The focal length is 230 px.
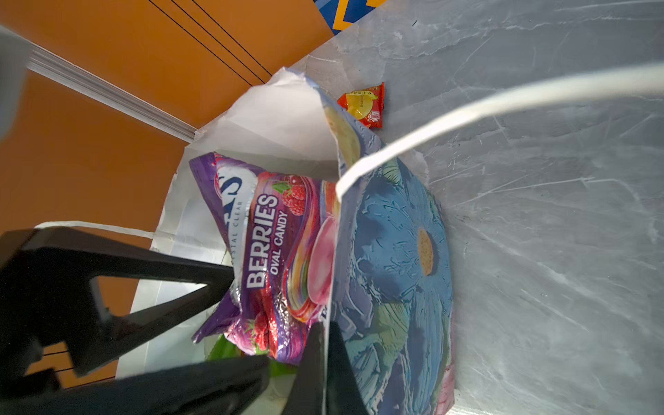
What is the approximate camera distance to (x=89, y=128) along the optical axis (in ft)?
2.091

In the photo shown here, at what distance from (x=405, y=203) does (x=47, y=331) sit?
19.4 cm

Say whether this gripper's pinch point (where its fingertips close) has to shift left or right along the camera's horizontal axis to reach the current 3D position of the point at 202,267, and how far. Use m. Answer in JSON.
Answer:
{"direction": "left", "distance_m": 0.060}

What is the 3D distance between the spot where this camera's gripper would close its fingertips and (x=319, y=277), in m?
0.034

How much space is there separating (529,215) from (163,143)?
945mm

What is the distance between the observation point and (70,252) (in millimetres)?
93

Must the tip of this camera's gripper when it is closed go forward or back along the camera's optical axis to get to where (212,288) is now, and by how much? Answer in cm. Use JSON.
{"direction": "forward", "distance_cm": 3.1}

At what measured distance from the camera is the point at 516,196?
0.270 meters

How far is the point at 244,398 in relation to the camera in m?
0.082

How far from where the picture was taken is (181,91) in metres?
0.696

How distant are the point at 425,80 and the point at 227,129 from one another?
0.340 meters

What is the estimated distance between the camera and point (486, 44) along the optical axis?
33.1cm

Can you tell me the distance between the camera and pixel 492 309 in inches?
10.15

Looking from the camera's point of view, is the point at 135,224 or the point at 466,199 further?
the point at 135,224

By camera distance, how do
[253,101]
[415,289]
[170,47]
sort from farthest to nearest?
[170,47], [415,289], [253,101]

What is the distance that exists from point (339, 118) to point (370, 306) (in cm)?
8.7

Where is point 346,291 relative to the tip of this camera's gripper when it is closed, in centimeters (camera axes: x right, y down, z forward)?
(1.1, -1.3, 0.7)

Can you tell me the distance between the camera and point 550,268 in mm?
240

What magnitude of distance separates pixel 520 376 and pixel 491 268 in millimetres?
98

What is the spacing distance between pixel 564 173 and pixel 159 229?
40.3 centimetres

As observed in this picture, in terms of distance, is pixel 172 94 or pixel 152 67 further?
pixel 172 94

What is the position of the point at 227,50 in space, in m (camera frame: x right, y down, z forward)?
(-0.242, -0.350, 0.581)

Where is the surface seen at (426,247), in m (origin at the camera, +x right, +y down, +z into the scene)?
(0.084, 0.036, 0.192)

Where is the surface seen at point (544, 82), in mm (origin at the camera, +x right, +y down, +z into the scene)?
(258, -129, 273)

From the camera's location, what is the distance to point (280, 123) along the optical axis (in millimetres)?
153

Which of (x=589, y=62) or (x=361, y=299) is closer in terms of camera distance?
(x=361, y=299)

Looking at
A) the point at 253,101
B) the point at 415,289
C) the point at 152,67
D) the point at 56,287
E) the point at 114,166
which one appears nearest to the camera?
the point at 56,287
